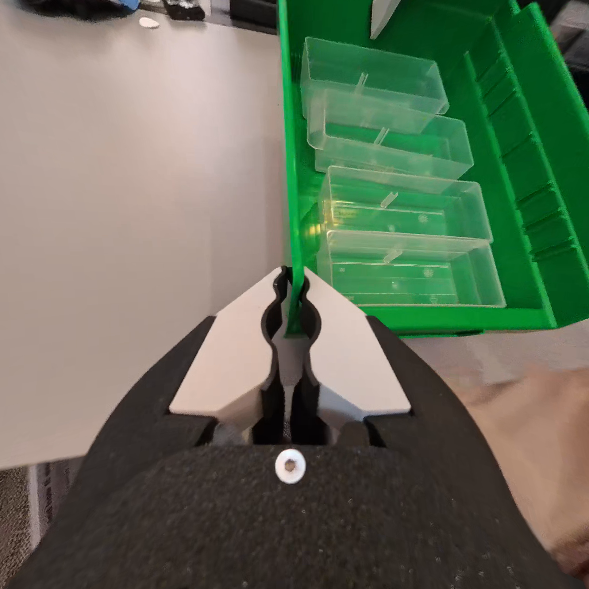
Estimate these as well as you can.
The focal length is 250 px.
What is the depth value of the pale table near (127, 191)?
From where the picture was taken, the pale table near (127, 191) is about 23.3 centimeters away.
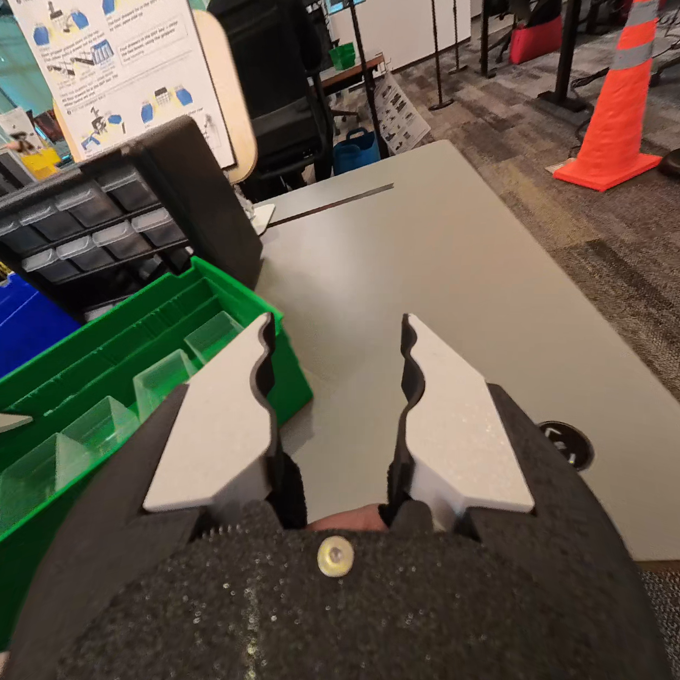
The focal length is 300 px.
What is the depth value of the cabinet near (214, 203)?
From where the picture was taken, the cabinet near (214, 203) is about 41.1 centimeters away.
